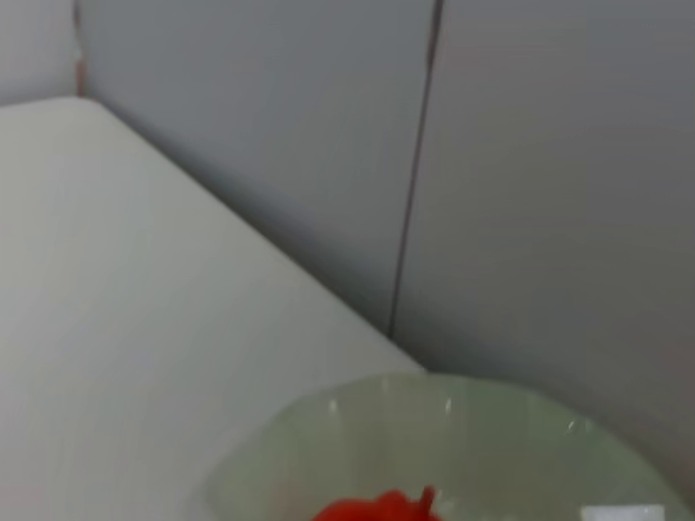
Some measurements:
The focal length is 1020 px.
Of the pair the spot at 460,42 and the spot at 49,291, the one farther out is the spot at 49,291.
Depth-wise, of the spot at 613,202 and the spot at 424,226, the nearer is the spot at 613,202.
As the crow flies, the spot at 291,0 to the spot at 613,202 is 26.3 centimetres.
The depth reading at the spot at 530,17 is 51.2 centimetres.
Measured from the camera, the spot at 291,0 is 65.5 centimetres away.
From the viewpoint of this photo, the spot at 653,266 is 49.9 centimetres away.
